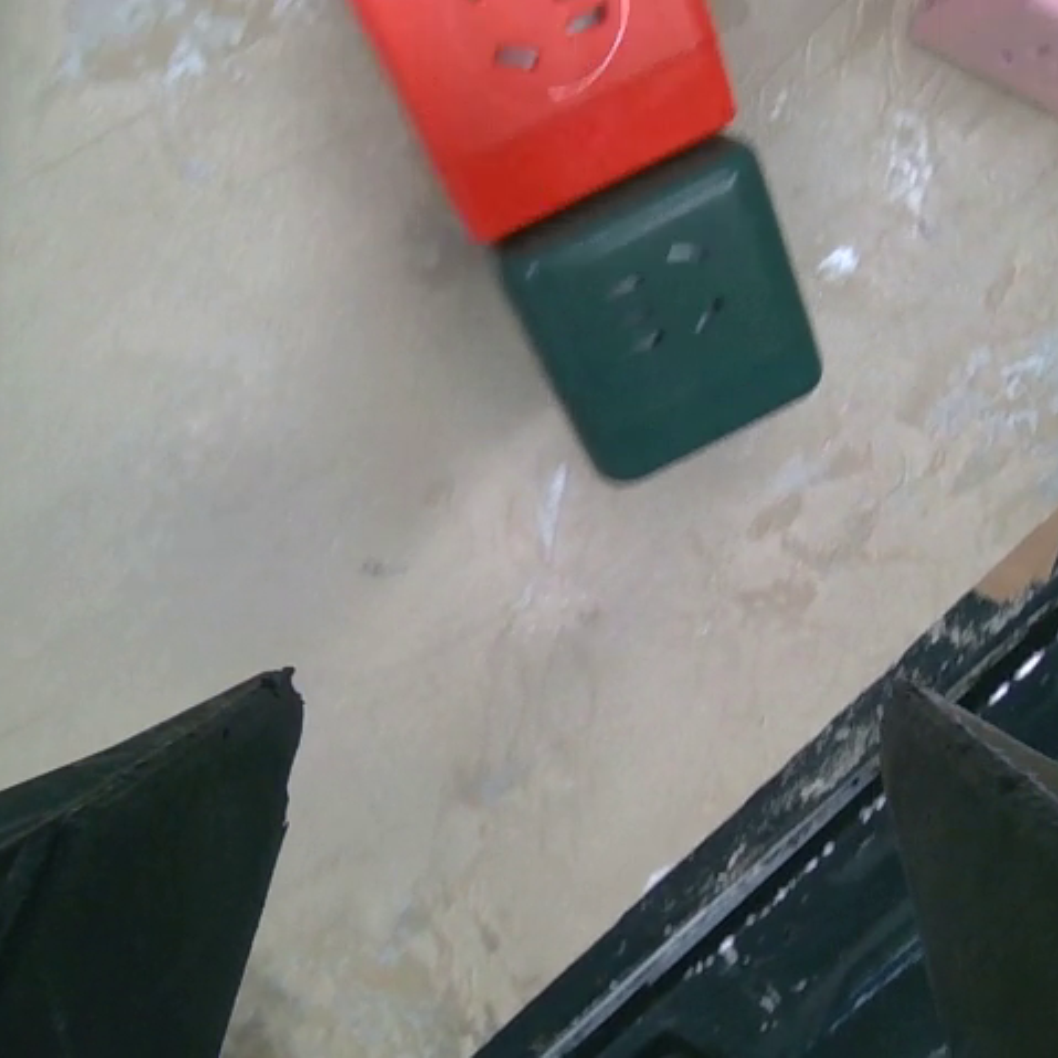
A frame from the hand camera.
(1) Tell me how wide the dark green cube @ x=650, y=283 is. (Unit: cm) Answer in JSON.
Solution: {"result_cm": 5.4}
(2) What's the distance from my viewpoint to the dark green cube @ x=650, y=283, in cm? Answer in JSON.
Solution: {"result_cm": 18.6}
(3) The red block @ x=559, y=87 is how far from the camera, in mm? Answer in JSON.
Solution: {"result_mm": 171}
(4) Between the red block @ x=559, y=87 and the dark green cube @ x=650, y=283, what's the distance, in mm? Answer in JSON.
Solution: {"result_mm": 39}
